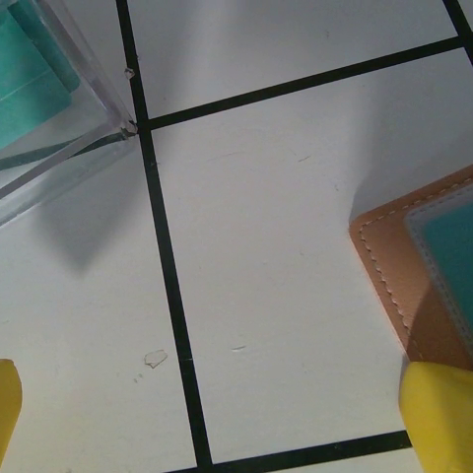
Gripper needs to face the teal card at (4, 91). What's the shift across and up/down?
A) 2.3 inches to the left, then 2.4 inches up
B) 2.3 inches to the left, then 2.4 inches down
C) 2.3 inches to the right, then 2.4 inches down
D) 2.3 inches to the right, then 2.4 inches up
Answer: A) 2.3 inches to the left, then 2.4 inches up
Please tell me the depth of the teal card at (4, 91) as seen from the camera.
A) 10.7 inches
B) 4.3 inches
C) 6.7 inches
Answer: B) 4.3 inches
